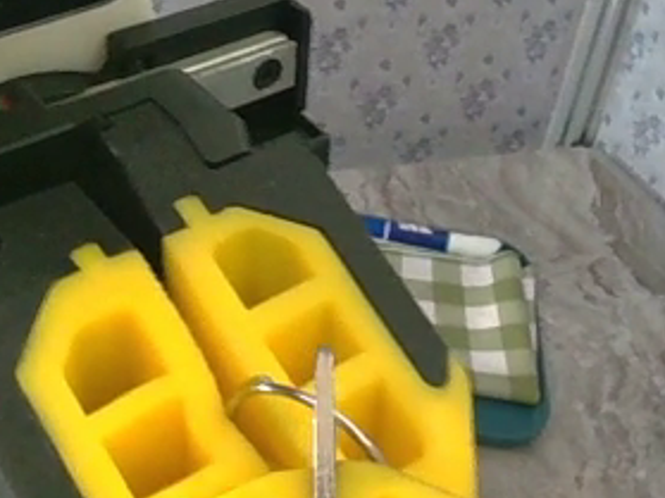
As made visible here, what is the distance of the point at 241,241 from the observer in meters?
0.120

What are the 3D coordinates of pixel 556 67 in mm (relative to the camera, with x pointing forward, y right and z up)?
(978, 237, 192)

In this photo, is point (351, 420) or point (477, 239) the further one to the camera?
point (477, 239)

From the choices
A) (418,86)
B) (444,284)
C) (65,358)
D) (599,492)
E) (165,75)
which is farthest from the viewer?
(418,86)

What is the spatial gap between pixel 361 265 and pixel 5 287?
4.4 centimetres

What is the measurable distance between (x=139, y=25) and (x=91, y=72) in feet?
0.035

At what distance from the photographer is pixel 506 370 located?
2.184 feet

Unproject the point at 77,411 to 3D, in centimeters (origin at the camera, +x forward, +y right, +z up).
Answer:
(10.2, -2.8, -1.7)

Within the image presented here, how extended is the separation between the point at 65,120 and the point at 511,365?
1.897 ft

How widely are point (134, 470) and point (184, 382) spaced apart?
1.1cm

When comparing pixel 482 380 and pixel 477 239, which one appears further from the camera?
pixel 477 239

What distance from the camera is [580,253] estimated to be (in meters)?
0.821

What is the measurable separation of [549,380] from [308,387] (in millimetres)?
600

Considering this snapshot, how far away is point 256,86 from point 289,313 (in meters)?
0.054

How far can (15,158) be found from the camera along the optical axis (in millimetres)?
120

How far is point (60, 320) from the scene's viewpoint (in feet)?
0.349

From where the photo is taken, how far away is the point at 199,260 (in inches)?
4.54

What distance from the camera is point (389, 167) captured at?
2.916ft

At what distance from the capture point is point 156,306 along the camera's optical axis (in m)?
0.111

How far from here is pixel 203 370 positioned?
0.109 m

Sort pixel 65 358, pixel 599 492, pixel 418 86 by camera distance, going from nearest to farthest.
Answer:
pixel 65 358
pixel 599 492
pixel 418 86

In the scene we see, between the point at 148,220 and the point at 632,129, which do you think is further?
the point at 632,129

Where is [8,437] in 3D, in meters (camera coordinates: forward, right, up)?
(0.099, -0.034, -0.020)
